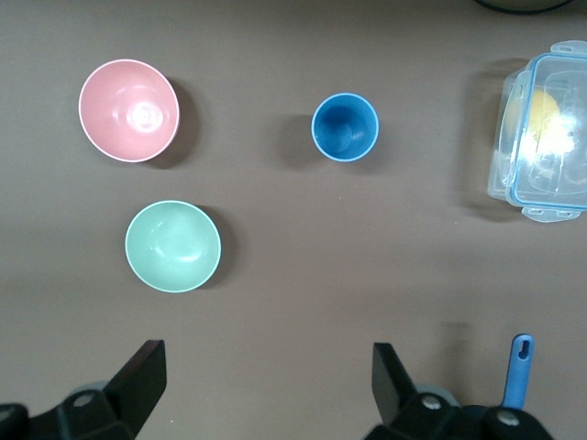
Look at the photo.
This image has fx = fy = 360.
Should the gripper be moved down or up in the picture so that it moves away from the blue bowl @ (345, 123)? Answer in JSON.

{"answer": "down"}

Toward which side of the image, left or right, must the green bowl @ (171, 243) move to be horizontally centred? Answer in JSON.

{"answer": "right"}

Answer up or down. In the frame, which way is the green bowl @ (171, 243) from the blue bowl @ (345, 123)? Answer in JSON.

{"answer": "down"}

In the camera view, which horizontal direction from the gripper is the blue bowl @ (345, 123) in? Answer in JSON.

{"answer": "right"}

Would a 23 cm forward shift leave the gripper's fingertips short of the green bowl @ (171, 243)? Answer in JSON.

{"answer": true}

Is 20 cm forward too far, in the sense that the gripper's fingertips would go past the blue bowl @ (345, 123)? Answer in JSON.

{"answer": false}

